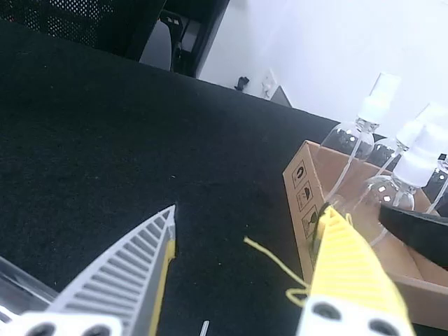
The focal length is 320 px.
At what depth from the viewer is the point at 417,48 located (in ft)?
2.79

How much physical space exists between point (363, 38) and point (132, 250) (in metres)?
1.15

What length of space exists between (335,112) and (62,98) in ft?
3.27

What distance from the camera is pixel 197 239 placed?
265mm

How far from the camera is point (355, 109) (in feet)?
3.44

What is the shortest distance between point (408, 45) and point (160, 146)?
2.828ft

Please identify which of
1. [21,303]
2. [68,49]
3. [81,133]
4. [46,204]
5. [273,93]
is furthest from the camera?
[273,93]

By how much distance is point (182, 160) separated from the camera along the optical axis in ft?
1.09

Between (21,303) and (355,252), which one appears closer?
(355,252)

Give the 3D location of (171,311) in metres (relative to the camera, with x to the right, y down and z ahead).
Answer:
(-0.030, 0.099, 0.214)

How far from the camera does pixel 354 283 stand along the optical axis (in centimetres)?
8.8

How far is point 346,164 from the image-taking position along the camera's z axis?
0.33m

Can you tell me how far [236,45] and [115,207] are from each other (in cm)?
159.0

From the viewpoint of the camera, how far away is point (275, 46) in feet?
5.24

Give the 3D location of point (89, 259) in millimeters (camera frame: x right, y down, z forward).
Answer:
(-86, 65, 217)

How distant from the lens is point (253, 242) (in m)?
0.29

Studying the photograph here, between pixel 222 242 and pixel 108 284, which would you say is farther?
pixel 222 242
